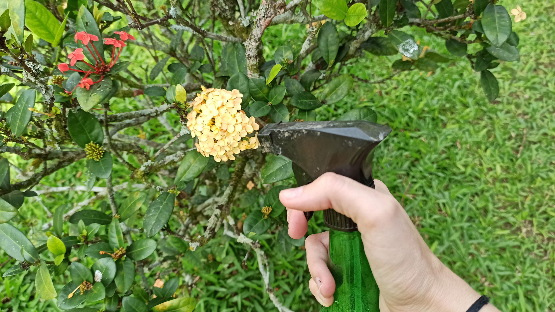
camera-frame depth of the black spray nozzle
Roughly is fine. 27 centimetres
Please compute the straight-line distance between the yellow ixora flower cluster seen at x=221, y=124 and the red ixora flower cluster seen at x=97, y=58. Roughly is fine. 15 centimetres
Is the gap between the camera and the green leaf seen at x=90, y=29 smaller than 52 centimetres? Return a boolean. true
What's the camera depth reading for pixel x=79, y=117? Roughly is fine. 36 centimetres
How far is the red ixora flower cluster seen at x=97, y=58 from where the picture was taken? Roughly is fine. 35 centimetres
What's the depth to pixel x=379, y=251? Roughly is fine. 29 centimetres
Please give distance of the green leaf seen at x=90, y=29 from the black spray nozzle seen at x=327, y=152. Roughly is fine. 25 centimetres
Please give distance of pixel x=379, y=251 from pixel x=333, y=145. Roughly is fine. 10 centimetres
